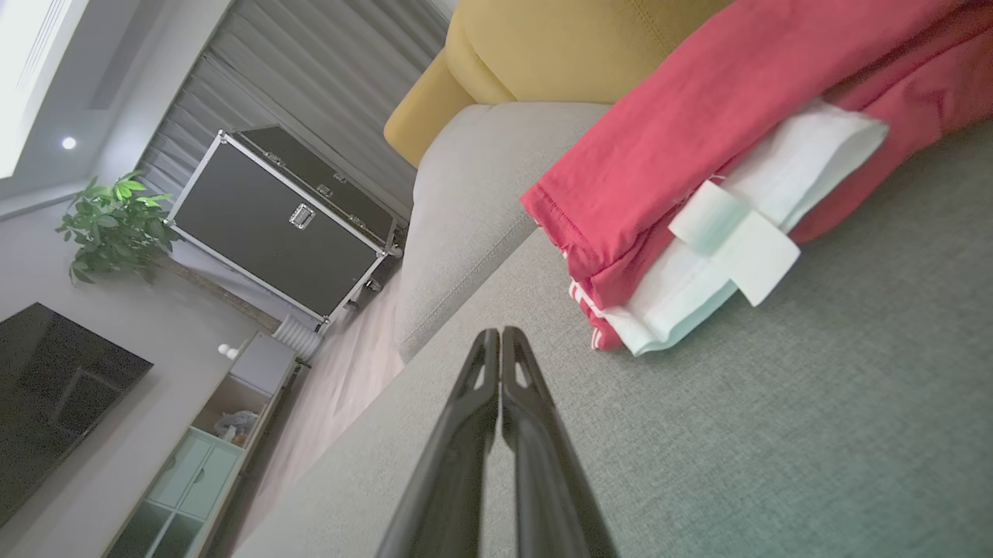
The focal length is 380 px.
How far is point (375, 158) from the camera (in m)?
3.363
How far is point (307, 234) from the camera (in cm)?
249.2
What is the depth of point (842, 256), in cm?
14.8
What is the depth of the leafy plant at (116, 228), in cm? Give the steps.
Real size ≈ 62.7 cm
Endpoints: (109, 187), (125, 275)
Size in pixels = √((125 - 109)² + (275 - 187)²) = 89 px
Distance = focal length · real size / size in pixels = 380 · 62.7 / 89 = 267.7 cm
